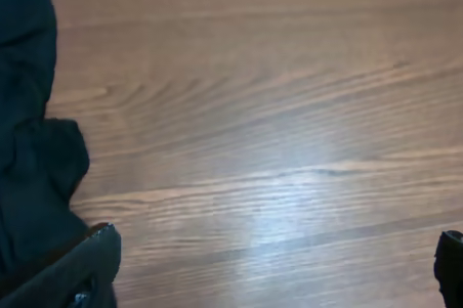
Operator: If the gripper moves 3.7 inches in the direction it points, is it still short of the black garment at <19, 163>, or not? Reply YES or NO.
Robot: YES
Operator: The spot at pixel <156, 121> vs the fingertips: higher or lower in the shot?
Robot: higher
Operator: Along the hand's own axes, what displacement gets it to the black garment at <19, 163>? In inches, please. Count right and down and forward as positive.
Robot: [-9, 4, 7]
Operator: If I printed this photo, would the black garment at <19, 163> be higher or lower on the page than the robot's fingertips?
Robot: higher
